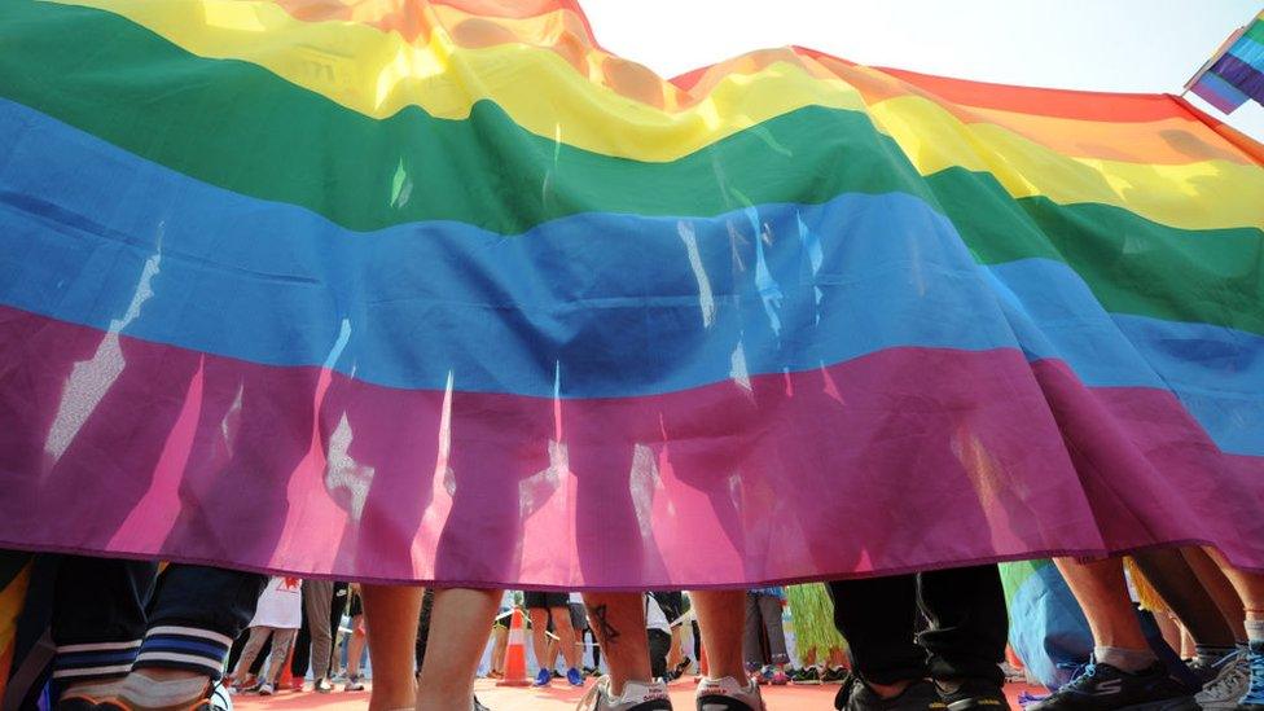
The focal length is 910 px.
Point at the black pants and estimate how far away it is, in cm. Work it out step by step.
Pixel: (145, 615)
Opposite edges: (52, 623), (254, 608)
Span in pixels = √((254 − 52)² + (623 − 608)²) = 203 px
Physical span ≈ 28.8 cm
Depth = focal length × physical span ÷ span in pixels = 910 × 28.8 ÷ 203 = 129.1 cm
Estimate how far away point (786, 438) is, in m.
1.362
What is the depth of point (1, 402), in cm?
119.7
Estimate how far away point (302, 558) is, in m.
1.211
